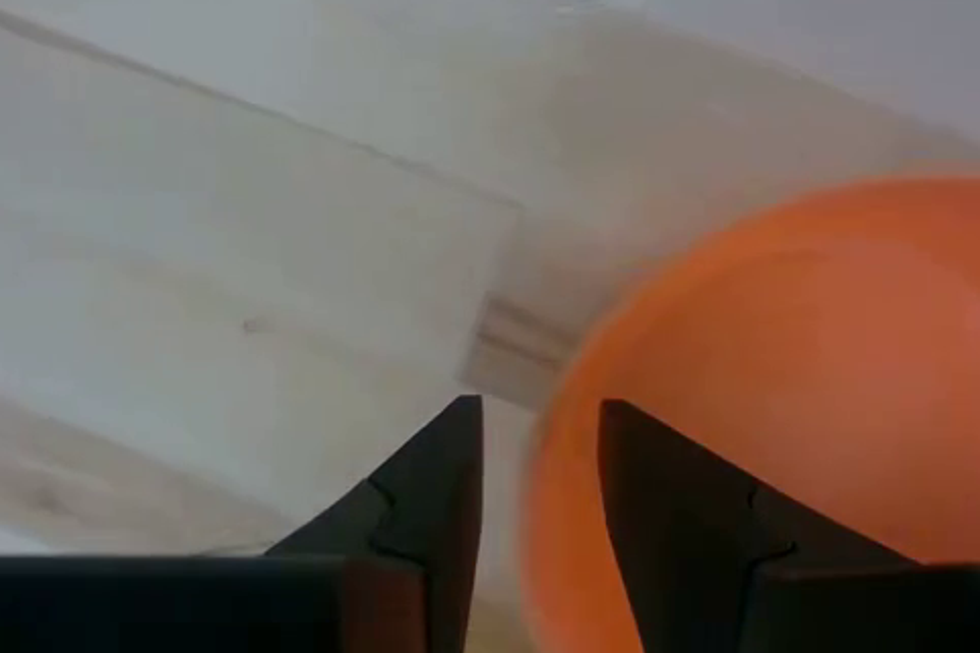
Are my fingertips within 6 in of the orange bowl @ <820, 407>? yes
